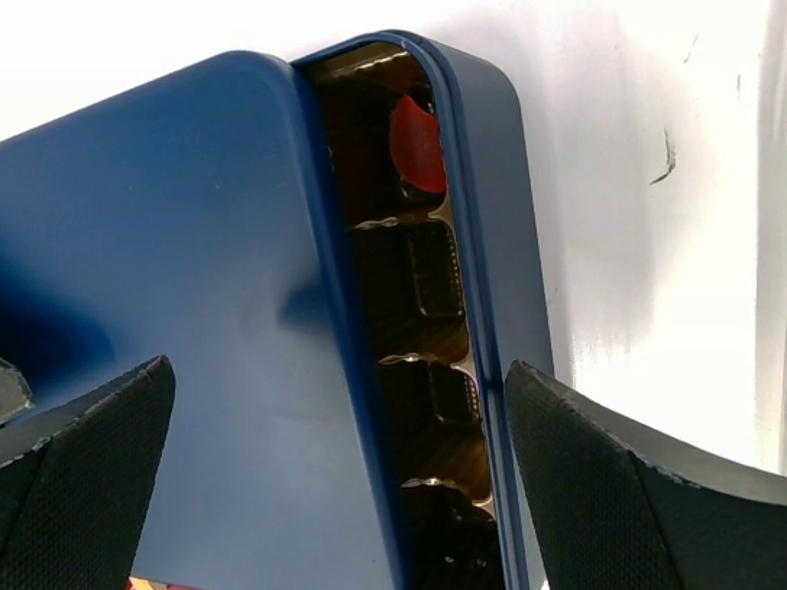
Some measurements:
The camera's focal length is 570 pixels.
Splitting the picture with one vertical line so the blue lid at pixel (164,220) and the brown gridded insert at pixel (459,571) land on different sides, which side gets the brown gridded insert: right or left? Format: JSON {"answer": "right"}
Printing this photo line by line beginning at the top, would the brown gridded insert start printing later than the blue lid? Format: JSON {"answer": "yes"}
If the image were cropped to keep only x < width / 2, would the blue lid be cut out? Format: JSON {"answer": "no"}
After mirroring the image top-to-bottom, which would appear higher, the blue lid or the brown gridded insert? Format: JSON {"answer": "the brown gridded insert"}
